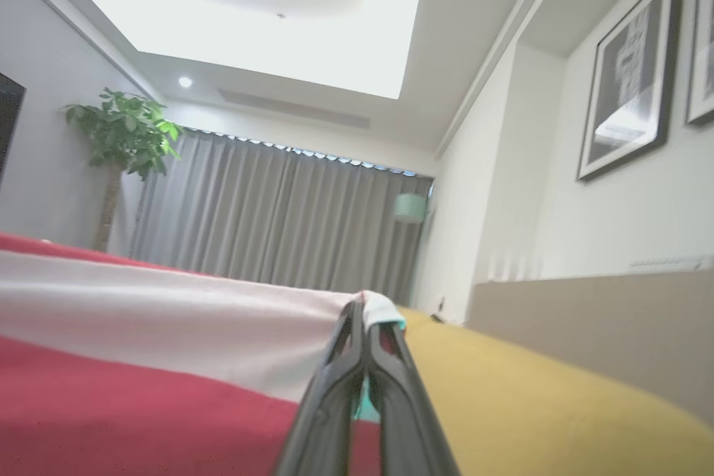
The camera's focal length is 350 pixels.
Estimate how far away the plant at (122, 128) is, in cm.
283.9
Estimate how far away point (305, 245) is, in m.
3.584
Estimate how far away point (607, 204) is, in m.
1.230
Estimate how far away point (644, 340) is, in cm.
64.4
